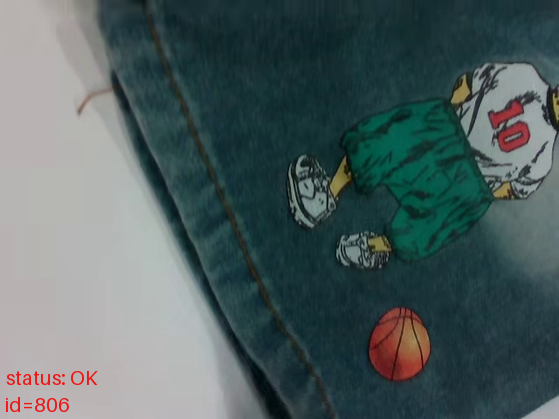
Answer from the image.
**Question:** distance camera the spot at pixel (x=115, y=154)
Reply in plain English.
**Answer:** The range from the camera to the spot at pixel (x=115, y=154) is 16.5 cm.

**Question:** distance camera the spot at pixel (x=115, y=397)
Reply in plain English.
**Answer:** The scene depth at the spot at pixel (x=115, y=397) is 16.1 cm.

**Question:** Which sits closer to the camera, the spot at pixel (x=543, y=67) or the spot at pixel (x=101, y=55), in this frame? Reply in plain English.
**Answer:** For the spot at pixel (x=543, y=67) versus the spot at pixel (x=101, y=55), closer to the camera is the spot at pixel (x=101, y=55).

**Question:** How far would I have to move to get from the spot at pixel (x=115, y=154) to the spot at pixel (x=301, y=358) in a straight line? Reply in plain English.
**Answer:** The distance separating the spot at pixel (x=115, y=154) and the spot at pixel (x=301, y=358) is roughly 9.2 cm.

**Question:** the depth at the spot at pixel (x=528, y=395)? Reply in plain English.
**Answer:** The scene depth at the spot at pixel (x=528, y=395) is 22.4 cm.

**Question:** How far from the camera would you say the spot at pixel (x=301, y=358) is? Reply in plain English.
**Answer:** The z-distance from the camera to the spot at pixel (x=301, y=358) is 18.5 cm.

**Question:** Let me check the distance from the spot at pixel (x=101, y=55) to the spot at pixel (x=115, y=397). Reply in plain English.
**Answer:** The spot at pixel (x=101, y=55) and the spot at pixel (x=115, y=397) sit about 10.4 cm from each other.

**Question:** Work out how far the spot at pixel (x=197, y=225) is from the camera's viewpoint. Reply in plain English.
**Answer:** From where the picture was taken, the spot at pixel (x=197, y=225) is about 17.2 cm away.

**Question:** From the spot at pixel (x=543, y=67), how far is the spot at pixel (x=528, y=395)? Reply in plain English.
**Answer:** distance from the spot at pixel (x=543, y=67) to the spot at pixel (x=528, y=395) is roughly 14.7 cm

